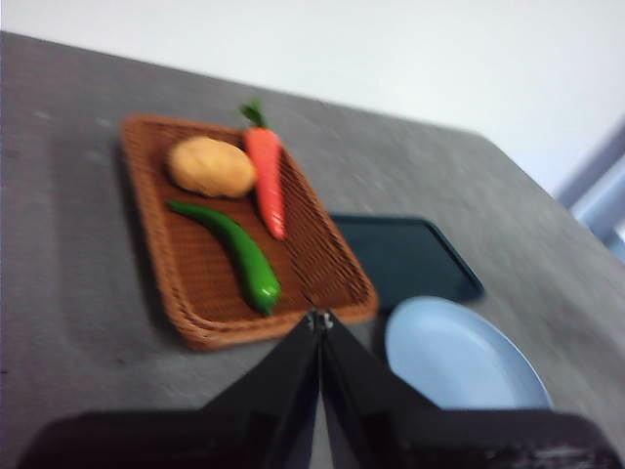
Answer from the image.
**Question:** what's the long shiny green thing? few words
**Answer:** a green pepper

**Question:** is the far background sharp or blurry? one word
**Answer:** blurry

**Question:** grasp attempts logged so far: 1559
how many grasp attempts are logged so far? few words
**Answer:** 1559 grasp attempts

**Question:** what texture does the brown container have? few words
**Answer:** woven, wicker-like

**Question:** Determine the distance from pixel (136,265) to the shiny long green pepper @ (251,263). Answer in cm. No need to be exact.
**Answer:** about 10 cm

